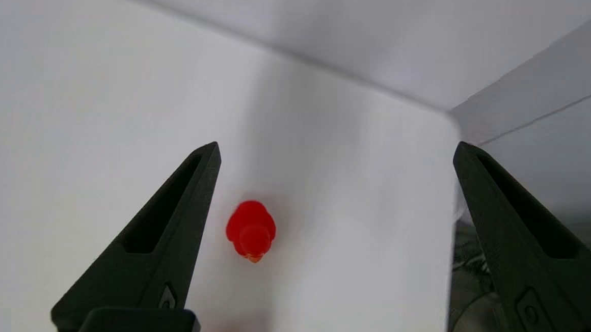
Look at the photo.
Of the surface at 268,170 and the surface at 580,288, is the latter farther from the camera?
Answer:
Nope
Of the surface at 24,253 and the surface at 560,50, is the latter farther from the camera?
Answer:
Yep
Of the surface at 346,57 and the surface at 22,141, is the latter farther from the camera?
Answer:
Nope
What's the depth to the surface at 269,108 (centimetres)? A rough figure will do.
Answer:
~37 cm
